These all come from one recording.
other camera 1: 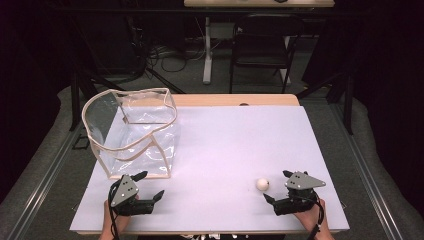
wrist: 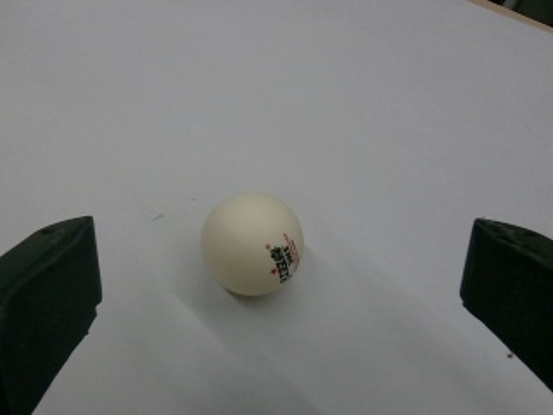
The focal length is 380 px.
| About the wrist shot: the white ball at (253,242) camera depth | 12.8 cm. |
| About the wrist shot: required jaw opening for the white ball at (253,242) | 3.6 cm. |
